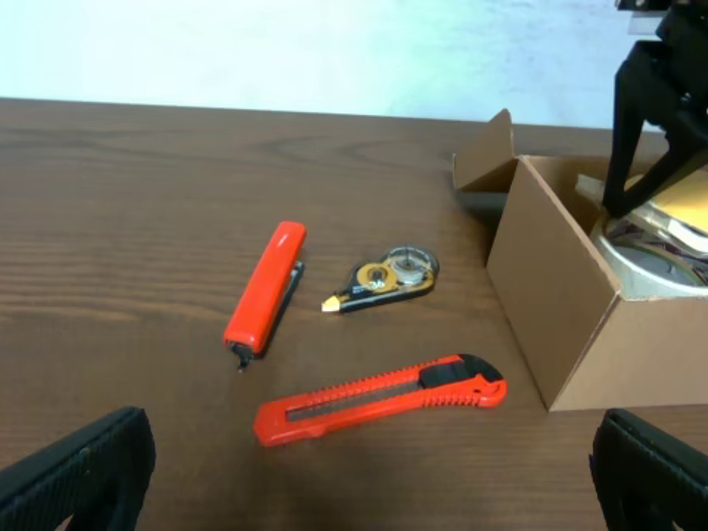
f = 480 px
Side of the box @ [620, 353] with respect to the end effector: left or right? right
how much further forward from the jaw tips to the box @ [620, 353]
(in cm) 13.6cm
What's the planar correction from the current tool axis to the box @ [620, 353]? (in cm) 13.3cm right, 8.0cm down
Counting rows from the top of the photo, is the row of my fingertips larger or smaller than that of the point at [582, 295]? larger
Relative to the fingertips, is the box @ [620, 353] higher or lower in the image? higher
